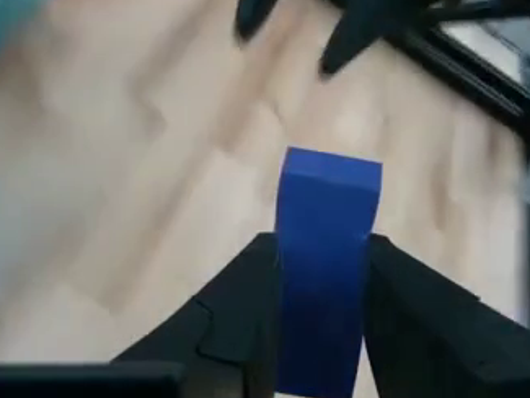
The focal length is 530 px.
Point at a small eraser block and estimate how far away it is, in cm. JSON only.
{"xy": [328, 191], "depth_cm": 9.8}
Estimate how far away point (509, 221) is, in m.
0.534
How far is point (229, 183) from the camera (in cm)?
40.5
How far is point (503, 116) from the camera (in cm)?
63.1
